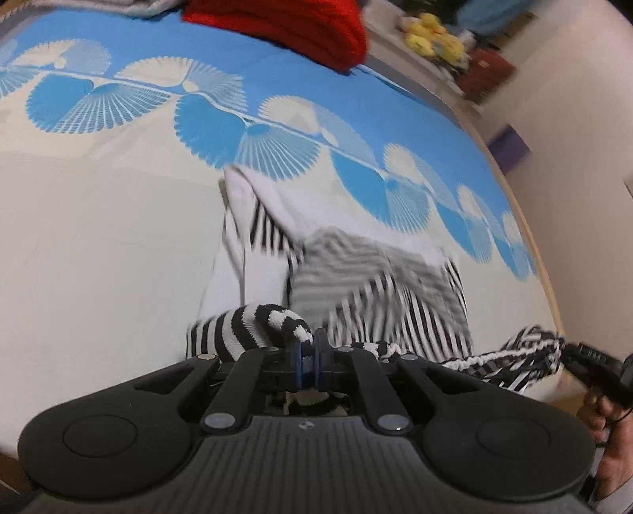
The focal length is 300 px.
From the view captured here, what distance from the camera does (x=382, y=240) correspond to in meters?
0.48

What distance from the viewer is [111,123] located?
1.045 ft

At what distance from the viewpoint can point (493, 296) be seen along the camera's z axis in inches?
24.48

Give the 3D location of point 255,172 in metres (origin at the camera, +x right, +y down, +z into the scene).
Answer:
(-0.075, -0.128, 0.385)

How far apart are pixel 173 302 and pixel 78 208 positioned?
0.16 meters

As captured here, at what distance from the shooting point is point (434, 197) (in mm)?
680

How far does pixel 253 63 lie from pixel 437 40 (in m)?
1.19

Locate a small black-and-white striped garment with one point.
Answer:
(356, 276)

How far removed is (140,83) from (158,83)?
0.109 feet

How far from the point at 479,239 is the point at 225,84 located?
2.404ft

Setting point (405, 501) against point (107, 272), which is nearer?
point (405, 501)

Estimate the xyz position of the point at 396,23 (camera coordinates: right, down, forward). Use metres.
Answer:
(0.599, -1.677, 1.453)

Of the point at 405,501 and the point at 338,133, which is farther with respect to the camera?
the point at 338,133

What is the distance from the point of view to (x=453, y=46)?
108.7cm

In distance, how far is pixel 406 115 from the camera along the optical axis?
886mm

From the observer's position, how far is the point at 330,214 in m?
0.44

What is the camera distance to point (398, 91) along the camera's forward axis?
98.7 centimetres

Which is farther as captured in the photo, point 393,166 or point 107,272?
point 393,166

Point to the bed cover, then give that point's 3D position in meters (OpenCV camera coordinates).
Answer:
(99, 237), at (-0.228, -0.030, 0.258)
